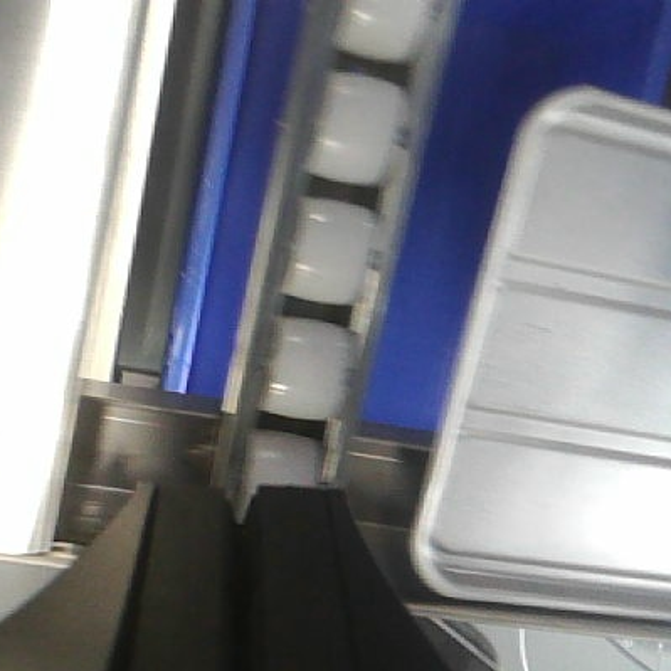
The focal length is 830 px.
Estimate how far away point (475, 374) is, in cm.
23.9
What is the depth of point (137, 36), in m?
0.215
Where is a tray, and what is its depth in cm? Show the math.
Location: (629, 353)
Edges: (589, 630), (643, 105)
Size in pixels = sqrt((643 - 589)**2 + (630 - 105)**2) = 528 px
Physical size ~ 15.2 cm
Depth = focal length * physical size / size in pixels = 830 * 15.2 / 528 = 23.9 cm
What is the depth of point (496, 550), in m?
0.247
